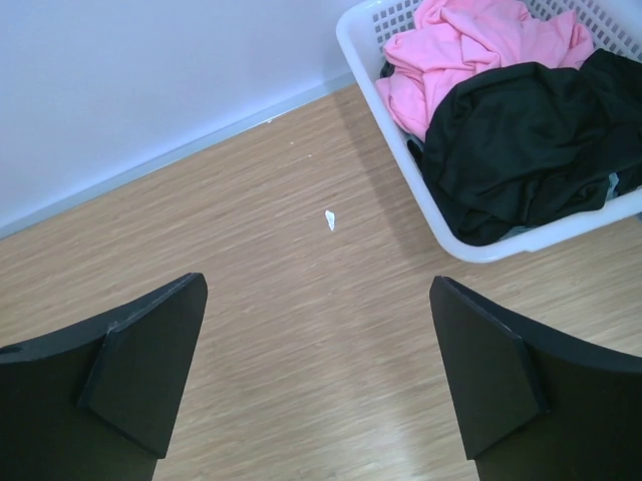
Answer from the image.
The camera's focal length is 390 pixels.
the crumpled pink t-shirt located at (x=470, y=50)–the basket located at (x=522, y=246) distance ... 23 centimetres
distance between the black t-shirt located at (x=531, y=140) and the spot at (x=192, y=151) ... 46 centimetres
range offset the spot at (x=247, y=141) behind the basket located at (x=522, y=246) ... 25 centimetres
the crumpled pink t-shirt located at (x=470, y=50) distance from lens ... 41 centimetres
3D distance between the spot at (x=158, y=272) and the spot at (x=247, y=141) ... 22 centimetres
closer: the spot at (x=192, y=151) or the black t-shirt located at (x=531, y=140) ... The black t-shirt located at (x=531, y=140)
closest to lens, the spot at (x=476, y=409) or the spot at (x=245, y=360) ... The spot at (x=476, y=409)
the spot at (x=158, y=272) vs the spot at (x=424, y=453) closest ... The spot at (x=424, y=453)
